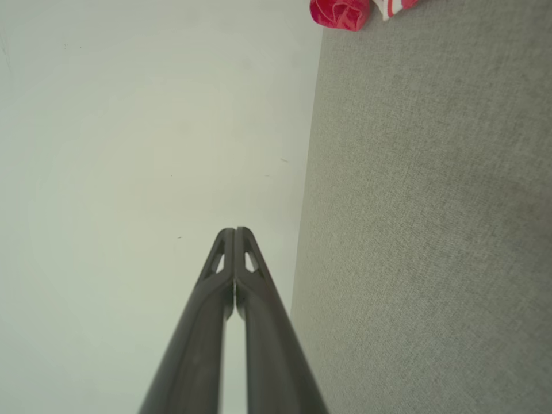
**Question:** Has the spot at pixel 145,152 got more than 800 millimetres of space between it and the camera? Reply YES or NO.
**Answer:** NO

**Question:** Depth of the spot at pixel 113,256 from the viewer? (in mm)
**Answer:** Roughly 628 millimetres from the viewpoint.

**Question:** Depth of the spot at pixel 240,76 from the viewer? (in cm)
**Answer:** Around 52.6 centimetres.

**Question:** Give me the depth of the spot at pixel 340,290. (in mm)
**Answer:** 296 millimetres or so.

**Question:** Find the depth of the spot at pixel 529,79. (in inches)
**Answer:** 5.0 inches or so.

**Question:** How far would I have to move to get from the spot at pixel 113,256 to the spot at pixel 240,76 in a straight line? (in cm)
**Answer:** It's about 48.7 centimetres.

